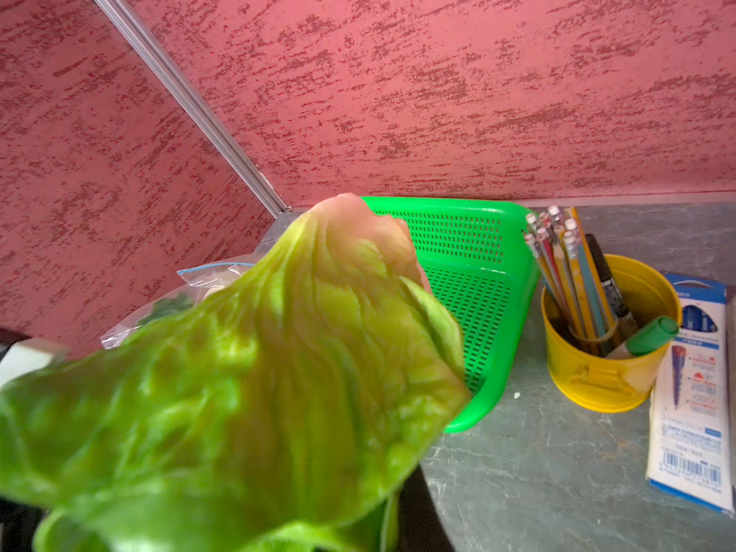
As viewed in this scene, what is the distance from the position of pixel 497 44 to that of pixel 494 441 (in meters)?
0.426

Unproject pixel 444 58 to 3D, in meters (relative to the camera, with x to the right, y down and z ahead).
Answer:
(0.101, -0.269, 0.402)

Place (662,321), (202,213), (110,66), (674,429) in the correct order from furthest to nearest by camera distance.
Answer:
(202,213), (110,66), (674,429), (662,321)

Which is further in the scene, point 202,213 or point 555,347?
point 202,213

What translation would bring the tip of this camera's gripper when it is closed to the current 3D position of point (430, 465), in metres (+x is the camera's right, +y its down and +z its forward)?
(0.067, 0.146, 0.248)

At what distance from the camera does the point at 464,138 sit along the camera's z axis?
47.9 centimetres

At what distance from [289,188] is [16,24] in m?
0.498

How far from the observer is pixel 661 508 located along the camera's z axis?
9.87 inches

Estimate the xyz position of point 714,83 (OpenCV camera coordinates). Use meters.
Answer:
(0.359, -0.185, 0.306)

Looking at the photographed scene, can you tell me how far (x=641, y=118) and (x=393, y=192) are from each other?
40.0 centimetres

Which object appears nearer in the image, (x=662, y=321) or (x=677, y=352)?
(x=662, y=321)

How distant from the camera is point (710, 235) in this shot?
0.344 meters

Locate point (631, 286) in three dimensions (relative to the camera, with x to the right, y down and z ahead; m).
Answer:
(0.235, 0.008, 0.270)

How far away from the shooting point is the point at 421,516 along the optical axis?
0.211ft

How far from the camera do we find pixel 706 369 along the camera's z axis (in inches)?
10.61

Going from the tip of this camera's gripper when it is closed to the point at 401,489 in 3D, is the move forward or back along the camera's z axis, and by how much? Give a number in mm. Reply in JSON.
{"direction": "back", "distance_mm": 21}

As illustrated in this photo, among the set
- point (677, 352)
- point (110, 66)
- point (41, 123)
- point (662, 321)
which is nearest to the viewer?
point (662, 321)

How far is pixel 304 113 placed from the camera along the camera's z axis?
1.930ft

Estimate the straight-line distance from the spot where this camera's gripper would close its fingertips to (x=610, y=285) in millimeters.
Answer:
273

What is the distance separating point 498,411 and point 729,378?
193mm

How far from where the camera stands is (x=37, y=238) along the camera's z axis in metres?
0.532

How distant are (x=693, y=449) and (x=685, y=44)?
13.91 inches

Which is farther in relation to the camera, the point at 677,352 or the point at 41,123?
the point at 41,123

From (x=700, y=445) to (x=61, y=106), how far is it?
93.6cm

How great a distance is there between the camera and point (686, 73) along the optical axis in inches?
12.22

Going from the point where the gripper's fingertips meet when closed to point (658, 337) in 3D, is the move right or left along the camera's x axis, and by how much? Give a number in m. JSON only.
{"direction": "right", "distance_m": 0.194}

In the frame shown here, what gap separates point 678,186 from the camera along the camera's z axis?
398 mm
